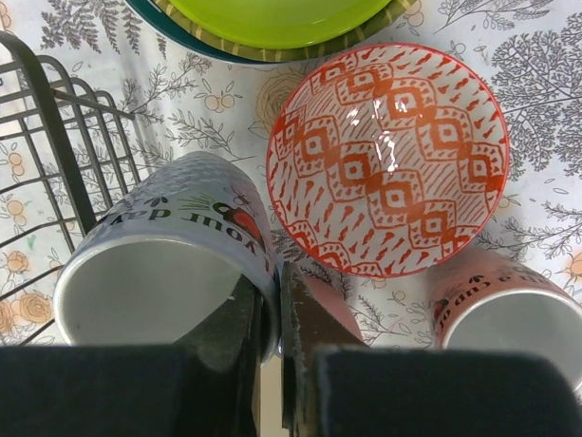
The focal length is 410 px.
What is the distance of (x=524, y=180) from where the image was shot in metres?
0.26

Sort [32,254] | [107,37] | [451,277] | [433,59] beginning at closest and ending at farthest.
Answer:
1. [433,59]
2. [451,277]
3. [107,37]
4. [32,254]

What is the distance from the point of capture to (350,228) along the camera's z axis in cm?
24.9

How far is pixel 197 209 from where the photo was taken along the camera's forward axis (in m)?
0.12

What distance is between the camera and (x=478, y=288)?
194mm

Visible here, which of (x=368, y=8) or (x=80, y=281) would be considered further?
(x=368, y=8)

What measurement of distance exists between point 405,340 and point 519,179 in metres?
0.13

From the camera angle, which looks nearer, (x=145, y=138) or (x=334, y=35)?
(x=334, y=35)

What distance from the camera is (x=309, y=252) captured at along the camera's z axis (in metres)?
0.22

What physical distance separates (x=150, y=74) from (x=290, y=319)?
218mm

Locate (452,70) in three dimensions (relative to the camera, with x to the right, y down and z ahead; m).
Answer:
(0.074, -0.068, 0.192)

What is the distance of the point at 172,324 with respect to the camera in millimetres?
152

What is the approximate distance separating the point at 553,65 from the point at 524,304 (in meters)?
0.14

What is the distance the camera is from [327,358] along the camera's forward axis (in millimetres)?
34

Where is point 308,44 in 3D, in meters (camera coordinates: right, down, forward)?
(0.008, -0.084, 0.197)

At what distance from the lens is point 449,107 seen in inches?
8.63

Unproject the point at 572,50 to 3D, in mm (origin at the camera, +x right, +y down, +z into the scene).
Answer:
(156, -93, 233)

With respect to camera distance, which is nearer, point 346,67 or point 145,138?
point 346,67

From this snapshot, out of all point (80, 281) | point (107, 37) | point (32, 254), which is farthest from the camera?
point (32, 254)

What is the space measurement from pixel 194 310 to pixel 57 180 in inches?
7.39

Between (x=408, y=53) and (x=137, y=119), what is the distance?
0.565ft

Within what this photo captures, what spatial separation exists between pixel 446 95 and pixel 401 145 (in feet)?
0.13

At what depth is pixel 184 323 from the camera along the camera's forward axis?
0.15 metres
